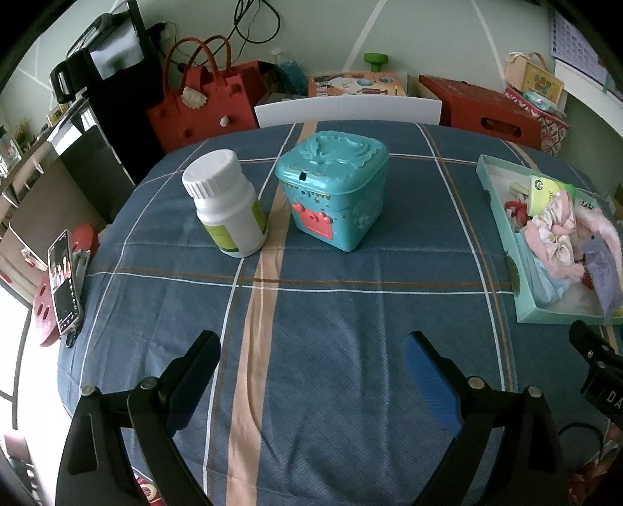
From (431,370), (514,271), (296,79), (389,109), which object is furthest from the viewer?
(296,79)

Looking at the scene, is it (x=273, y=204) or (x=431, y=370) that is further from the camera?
(x=273, y=204)

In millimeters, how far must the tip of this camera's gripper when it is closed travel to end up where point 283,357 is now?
60

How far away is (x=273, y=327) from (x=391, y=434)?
125 mm

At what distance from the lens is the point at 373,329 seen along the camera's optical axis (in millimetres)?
177

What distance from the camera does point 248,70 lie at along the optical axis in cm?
38.8

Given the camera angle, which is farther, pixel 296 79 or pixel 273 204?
pixel 296 79

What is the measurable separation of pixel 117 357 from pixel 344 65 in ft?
2.85

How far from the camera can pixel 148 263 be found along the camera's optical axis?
0.25 meters

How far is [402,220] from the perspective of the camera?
0.762 ft

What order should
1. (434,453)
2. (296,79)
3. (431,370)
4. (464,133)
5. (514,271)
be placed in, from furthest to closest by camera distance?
1. (296,79)
2. (464,133)
3. (514,271)
4. (434,453)
5. (431,370)

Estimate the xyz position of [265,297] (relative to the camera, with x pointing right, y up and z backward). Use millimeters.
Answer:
(-39, -26, -208)

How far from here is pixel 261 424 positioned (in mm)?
147

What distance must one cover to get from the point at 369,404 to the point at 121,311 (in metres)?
0.28

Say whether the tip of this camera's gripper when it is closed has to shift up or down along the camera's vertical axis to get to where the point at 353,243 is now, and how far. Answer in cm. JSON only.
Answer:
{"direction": "up", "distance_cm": 5.7}

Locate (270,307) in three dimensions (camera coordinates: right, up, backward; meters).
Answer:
(-0.034, -0.034, -0.201)

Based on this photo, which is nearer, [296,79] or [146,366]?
[146,366]

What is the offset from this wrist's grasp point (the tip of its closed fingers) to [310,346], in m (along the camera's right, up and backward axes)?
(0.000, -0.025, -0.047)

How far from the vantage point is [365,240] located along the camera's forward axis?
0.744 ft

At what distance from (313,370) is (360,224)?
0.411ft

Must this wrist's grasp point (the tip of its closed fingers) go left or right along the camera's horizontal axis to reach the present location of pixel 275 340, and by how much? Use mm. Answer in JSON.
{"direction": "left", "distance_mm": 28}

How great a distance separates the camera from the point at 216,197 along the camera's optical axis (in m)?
0.18

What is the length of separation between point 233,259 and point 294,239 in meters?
0.07

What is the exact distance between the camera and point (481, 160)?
232mm

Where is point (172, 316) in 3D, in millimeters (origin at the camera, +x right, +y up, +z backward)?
(-139, -49, -209)

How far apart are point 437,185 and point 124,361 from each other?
0.41 meters

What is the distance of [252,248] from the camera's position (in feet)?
0.77
